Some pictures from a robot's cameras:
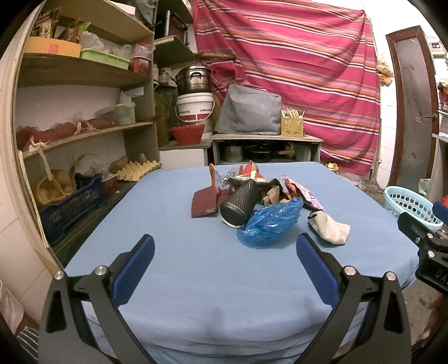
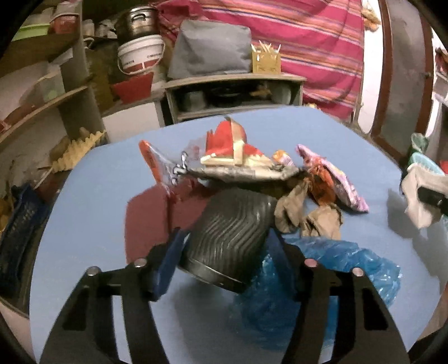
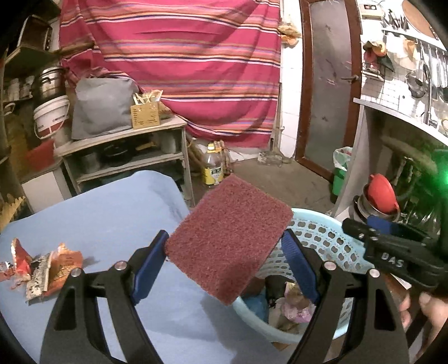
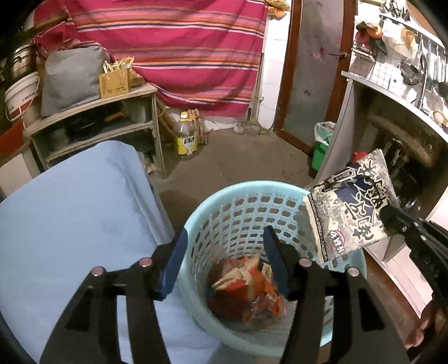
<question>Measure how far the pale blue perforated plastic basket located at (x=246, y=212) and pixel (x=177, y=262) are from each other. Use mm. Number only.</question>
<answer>215</answer>
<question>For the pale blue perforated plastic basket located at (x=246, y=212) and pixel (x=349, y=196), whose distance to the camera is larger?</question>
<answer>pale blue perforated plastic basket located at (x=246, y=212)</answer>
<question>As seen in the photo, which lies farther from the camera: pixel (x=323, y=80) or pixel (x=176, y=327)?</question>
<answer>pixel (x=323, y=80)</answer>
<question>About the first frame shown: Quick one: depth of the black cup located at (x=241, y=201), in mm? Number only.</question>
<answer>301</answer>
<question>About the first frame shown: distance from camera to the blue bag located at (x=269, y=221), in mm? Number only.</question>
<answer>249</answer>
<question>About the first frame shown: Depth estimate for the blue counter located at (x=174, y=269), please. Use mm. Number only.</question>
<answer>227</answer>
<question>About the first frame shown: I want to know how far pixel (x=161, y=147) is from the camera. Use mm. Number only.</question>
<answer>1105</answer>
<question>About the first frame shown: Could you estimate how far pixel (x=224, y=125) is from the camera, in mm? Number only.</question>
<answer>1273</answer>
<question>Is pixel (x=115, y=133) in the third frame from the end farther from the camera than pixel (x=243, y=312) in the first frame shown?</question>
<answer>Yes</answer>
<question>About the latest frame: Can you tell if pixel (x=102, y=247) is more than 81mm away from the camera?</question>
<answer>Yes</answer>
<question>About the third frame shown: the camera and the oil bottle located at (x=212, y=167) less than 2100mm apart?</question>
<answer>Yes</answer>
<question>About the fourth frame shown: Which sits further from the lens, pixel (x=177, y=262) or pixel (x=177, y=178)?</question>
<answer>pixel (x=177, y=178)</answer>
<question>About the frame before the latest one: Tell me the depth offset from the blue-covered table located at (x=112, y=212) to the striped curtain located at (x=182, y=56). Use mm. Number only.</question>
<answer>633</answer>
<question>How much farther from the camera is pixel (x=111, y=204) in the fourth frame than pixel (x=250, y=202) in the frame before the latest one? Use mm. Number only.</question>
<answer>113</answer>
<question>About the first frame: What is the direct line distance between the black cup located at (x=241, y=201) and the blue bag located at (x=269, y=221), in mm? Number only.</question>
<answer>69</answer>
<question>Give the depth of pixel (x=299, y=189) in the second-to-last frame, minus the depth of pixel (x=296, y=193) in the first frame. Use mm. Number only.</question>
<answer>960</answer>
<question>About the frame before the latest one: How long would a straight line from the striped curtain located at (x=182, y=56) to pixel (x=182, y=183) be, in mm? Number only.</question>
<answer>937</answer>
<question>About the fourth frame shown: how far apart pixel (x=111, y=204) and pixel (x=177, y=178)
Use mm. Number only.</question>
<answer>845</answer>
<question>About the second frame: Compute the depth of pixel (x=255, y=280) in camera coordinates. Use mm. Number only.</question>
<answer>103</answer>
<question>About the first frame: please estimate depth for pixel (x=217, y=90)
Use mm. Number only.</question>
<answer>1364</answer>
